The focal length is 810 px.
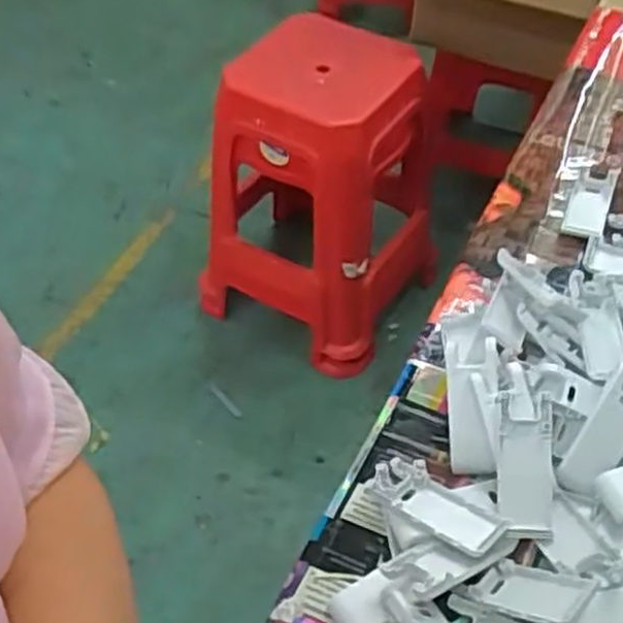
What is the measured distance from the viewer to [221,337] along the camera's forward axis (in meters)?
1.667

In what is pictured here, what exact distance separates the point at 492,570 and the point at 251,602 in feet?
2.842

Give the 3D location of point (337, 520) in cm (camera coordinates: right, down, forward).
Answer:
(2.0, 15.9, 59.6)

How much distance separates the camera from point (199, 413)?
1.577m

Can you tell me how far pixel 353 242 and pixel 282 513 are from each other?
19.66 inches

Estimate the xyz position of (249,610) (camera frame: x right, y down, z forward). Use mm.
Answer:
(-105, 508, 1317)

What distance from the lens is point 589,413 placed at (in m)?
0.605

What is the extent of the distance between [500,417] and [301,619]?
0.670ft

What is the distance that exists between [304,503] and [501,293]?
82.1 centimetres

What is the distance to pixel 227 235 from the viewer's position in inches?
63.51

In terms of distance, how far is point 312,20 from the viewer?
1533 mm

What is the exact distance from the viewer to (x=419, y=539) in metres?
0.559

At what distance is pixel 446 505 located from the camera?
1.905 ft

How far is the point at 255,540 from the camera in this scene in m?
1.379

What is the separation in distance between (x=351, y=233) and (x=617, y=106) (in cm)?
60.4

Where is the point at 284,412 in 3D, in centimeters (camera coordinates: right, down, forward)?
(-5.2, 20.1, 156.1)

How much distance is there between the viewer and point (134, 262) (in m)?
1.914

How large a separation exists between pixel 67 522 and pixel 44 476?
2.5 centimetres
